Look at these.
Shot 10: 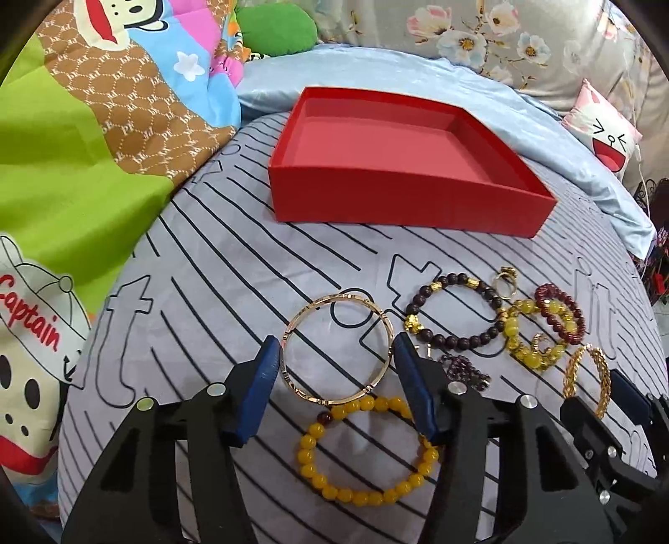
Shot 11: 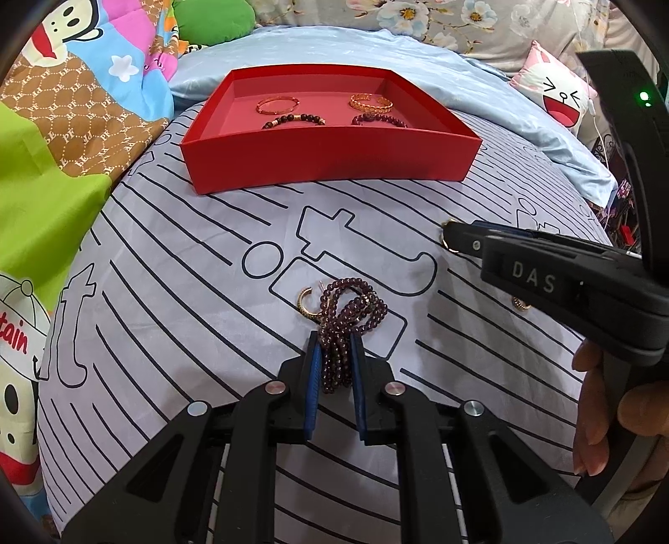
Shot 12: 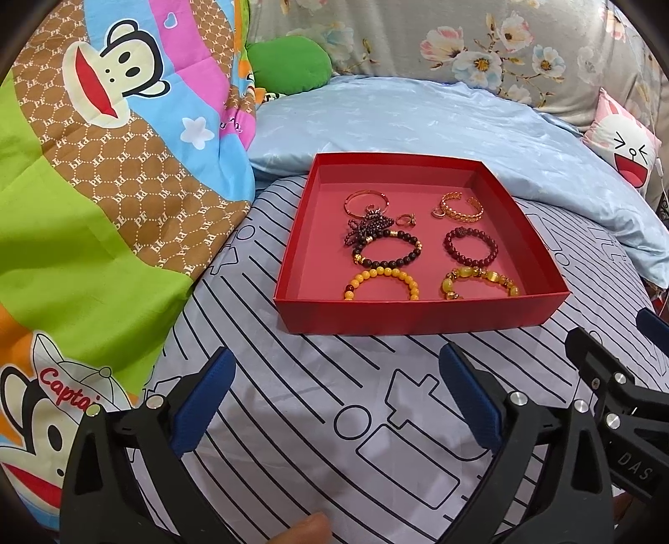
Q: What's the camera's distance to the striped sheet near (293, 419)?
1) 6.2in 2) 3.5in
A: 1
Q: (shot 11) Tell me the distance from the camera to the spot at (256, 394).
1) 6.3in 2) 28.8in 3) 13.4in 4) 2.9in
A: 4
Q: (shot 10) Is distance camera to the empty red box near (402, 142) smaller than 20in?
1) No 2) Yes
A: 2
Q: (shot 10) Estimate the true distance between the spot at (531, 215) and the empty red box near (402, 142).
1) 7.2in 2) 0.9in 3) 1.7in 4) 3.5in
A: 1
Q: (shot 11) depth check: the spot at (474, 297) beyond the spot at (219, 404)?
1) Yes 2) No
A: 1
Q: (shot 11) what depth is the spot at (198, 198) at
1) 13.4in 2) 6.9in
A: 2
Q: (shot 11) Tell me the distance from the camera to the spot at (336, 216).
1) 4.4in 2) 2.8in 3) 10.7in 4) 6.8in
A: 4
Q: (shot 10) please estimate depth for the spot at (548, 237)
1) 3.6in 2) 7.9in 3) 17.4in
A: 2
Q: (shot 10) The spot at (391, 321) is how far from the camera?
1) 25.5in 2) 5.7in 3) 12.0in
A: 2
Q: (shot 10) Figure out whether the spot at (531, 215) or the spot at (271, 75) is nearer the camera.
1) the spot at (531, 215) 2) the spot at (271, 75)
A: 1
